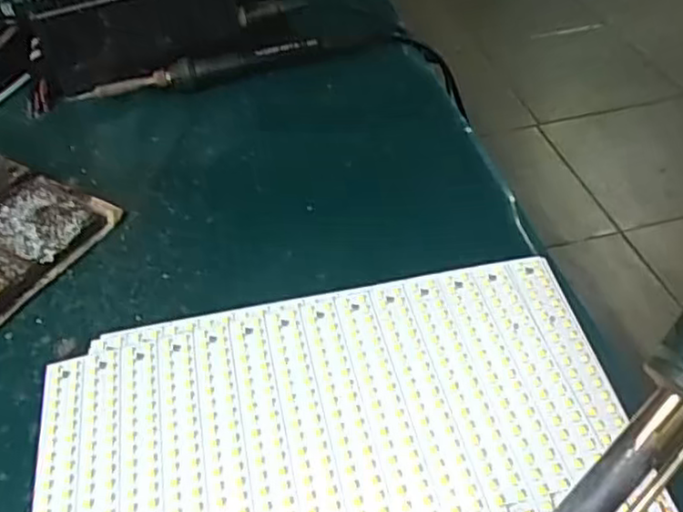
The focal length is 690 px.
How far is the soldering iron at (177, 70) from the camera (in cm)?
52.4
